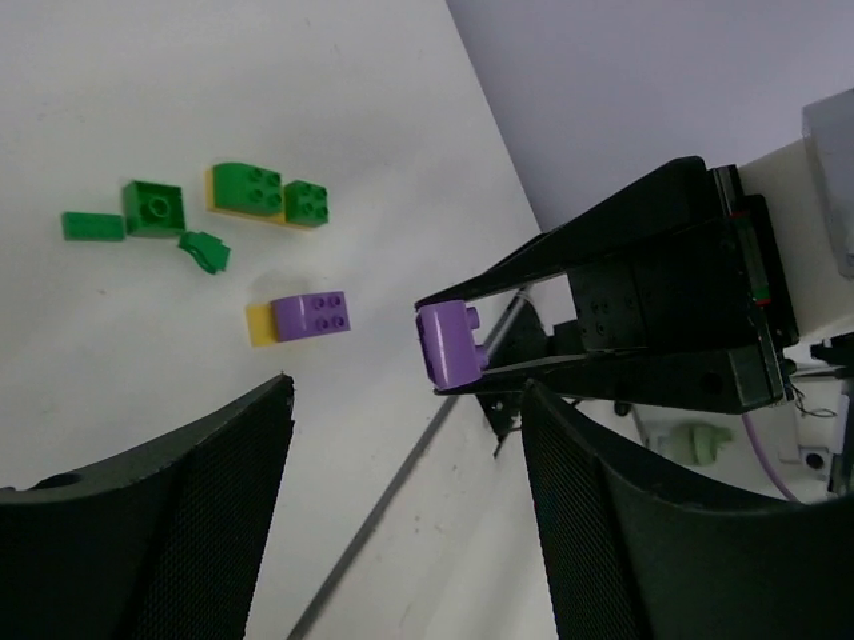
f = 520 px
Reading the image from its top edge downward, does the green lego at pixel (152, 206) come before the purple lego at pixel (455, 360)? yes
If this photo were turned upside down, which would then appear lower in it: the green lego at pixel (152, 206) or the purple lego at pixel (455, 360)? the green lego
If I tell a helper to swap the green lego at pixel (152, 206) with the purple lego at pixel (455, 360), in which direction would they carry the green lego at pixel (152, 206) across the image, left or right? right
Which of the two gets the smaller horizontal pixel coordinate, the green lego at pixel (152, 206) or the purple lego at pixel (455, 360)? the green lego
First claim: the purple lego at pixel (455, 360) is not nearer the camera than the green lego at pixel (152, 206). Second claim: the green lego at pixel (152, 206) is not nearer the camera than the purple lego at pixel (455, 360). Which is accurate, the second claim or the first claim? the second claim
